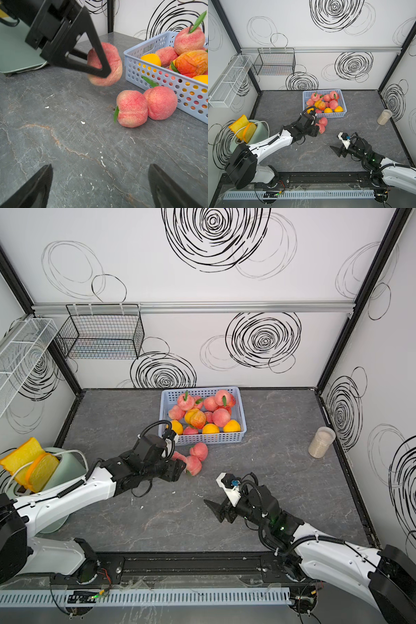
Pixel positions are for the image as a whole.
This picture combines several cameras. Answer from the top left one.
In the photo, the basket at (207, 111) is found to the right of the gripper.
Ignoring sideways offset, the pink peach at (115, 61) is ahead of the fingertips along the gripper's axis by 11.5 centimeters.
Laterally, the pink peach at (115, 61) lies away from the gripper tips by 2.0 centimeters right.
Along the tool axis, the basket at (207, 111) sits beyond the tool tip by 14.1 centimeters.
